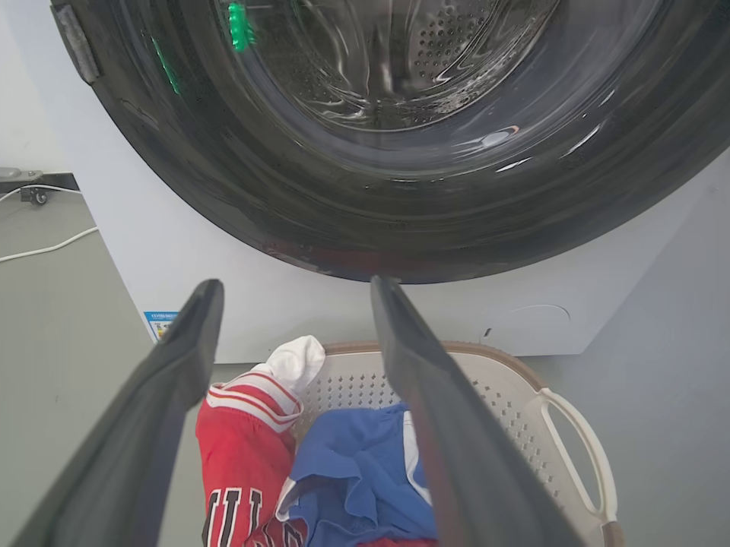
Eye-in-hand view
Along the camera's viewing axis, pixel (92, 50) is 21.4 cm out.
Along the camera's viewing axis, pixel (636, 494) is 47.6 cm out.
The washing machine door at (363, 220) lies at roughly 33.0 cm from the camera.
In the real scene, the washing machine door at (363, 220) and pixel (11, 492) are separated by 54.3 cm, point to point.
